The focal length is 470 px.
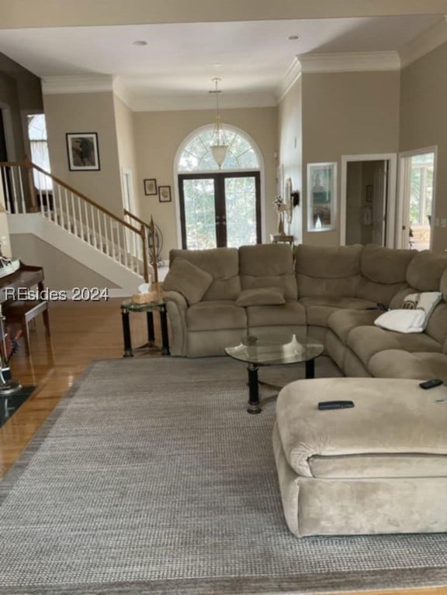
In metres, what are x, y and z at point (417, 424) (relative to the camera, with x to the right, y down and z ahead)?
(0.84, 0.55, 2.04)

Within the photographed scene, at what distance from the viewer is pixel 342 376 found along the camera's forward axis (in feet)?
12.5

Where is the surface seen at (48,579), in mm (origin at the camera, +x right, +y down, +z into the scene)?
(-700, 1128, 1888)

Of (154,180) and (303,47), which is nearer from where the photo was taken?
(303,47)

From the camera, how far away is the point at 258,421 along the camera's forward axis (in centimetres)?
312

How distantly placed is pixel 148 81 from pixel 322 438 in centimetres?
790

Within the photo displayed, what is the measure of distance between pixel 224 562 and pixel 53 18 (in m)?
5.31

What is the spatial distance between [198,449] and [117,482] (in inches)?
20.1

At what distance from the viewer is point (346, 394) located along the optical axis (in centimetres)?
231

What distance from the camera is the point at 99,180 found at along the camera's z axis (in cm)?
809

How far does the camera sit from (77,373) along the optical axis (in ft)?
13.6

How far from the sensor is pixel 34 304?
4.87 m

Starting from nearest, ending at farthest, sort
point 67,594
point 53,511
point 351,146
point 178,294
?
point 67,594
point 53,511
point 178,294
point 351,146

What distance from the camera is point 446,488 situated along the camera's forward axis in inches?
78.3

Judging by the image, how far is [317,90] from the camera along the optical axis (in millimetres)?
7035

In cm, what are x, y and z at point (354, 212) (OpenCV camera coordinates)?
(244, -158, 880)

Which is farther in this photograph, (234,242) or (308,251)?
(234,242)

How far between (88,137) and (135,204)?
6.42 ft

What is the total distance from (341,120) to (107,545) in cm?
669

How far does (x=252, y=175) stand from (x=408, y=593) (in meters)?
9.42

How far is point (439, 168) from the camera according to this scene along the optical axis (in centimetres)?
580

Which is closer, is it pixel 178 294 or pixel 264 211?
pixel 178 294

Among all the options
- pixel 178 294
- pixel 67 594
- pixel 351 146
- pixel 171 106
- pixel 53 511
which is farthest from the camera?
pixel 171 106
